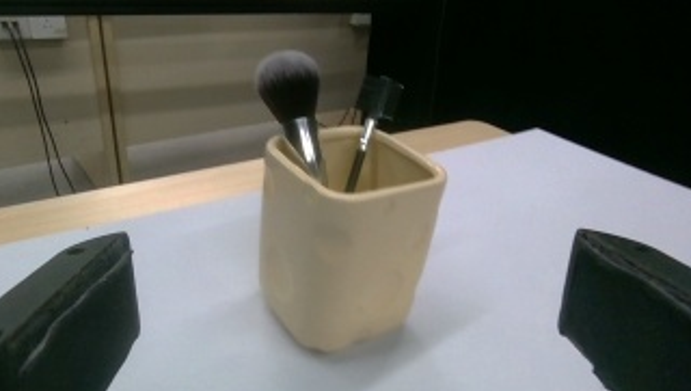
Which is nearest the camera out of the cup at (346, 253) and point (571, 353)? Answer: The cup at (346, 253), I think.
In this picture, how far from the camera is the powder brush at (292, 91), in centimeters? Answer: About 24.6 centimeters.
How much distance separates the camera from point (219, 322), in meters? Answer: 0.281 meters.
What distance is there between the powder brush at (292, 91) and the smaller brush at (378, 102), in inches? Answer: Best guess: 2.6 inches.
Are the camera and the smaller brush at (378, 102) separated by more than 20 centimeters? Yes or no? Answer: Yes.
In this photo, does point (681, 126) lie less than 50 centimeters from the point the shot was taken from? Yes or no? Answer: No.
